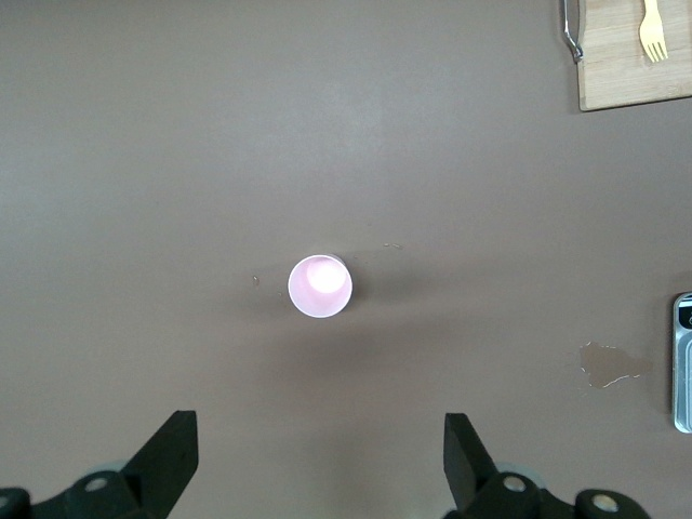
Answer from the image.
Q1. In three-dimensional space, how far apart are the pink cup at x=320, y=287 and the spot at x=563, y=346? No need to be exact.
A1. 14 inches

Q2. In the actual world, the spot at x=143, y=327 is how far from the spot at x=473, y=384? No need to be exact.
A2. 19 inches

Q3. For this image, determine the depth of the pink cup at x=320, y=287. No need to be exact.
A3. 23 inches

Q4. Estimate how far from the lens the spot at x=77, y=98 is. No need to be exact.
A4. 21 inches

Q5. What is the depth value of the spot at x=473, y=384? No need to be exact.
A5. 24 inches

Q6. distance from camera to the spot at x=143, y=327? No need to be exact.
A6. 24 inches

